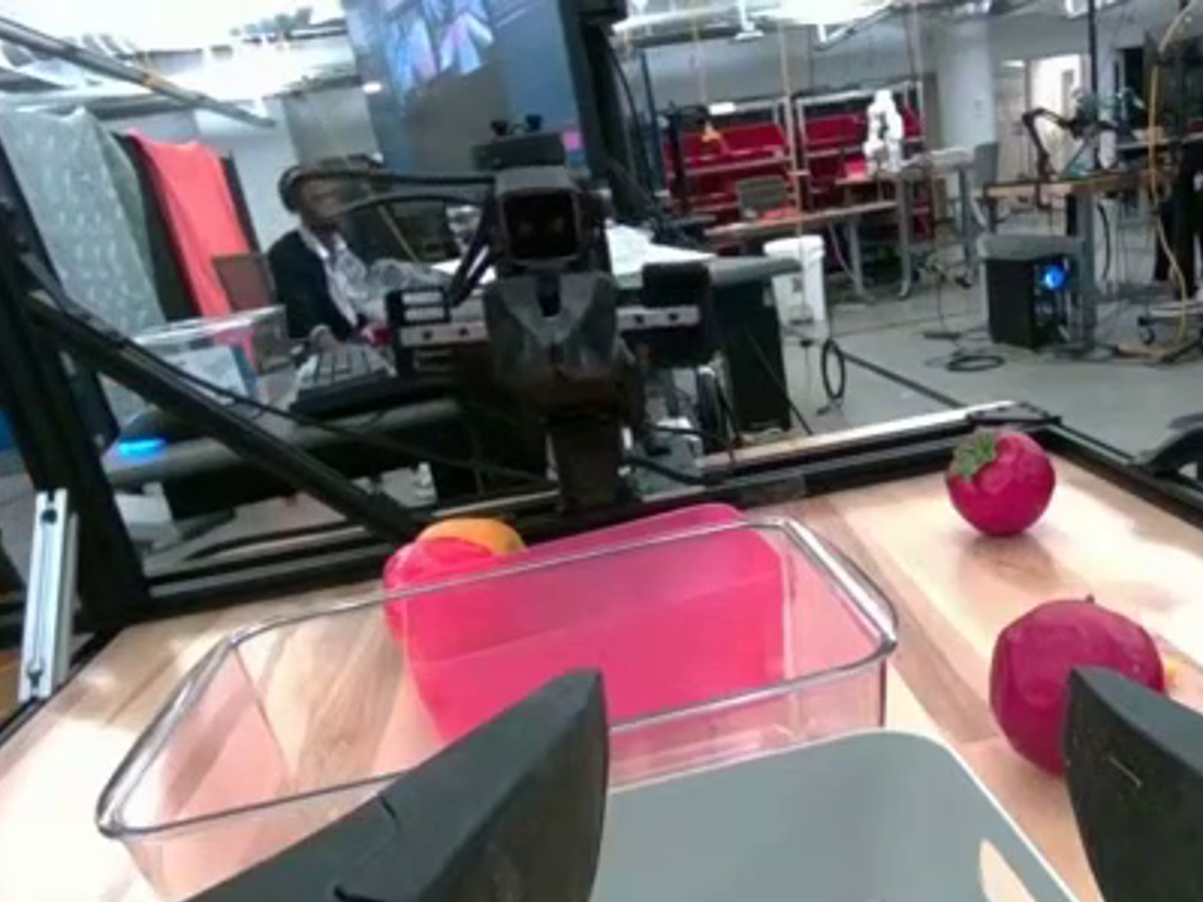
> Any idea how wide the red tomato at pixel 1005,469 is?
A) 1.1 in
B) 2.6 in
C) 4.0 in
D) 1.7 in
B)
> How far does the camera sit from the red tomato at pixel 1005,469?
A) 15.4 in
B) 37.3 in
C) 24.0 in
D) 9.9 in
C)
